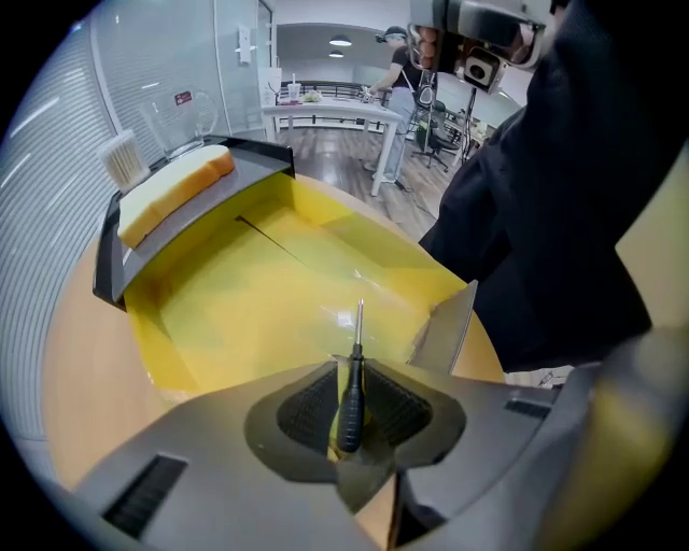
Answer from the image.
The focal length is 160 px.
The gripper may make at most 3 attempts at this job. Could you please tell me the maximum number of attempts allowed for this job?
3 attempts

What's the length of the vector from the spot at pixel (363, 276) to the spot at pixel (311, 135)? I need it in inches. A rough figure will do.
119 in.

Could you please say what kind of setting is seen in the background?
An indoor office or lab

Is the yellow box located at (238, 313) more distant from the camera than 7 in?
No.

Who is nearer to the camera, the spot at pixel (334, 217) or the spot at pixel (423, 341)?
The spot at pixel (423, 341).

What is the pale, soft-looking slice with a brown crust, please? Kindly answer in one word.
Bread

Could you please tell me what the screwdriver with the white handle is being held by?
The screwdriver's handle is actually black, and it is held by the gripper.

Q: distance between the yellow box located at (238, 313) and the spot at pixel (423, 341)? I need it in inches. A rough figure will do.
6 in.

